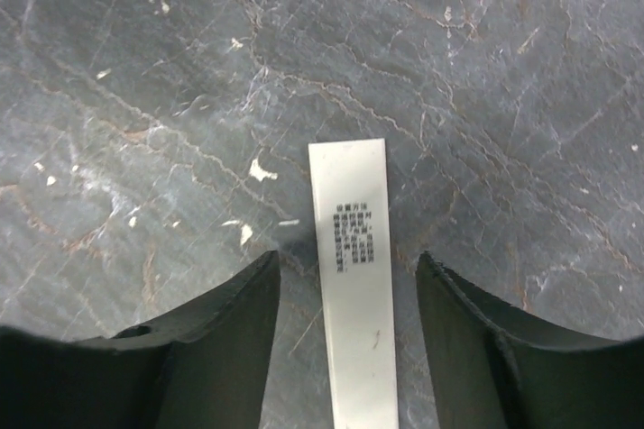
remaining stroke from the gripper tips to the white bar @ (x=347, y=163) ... 2.5cm
